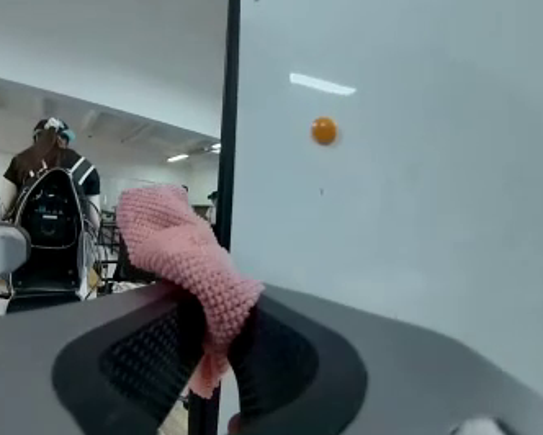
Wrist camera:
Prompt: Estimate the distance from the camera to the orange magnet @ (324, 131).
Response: 0.289 m

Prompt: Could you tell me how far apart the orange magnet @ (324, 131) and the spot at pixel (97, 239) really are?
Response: 0.951 m

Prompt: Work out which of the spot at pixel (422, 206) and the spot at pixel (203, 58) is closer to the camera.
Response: the spot at pixel (422, 206)

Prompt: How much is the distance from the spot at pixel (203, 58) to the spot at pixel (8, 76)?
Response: 2.407 m

